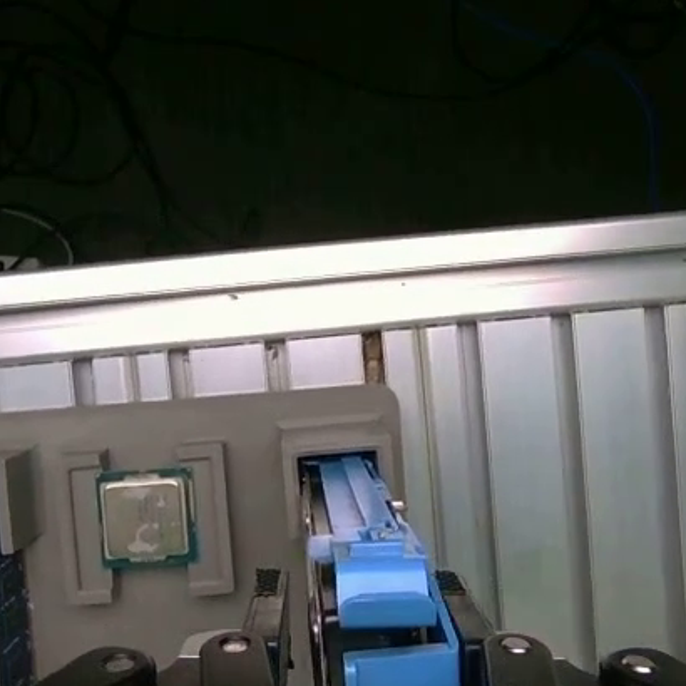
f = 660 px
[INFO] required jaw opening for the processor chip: 33mm
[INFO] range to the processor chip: 254mm
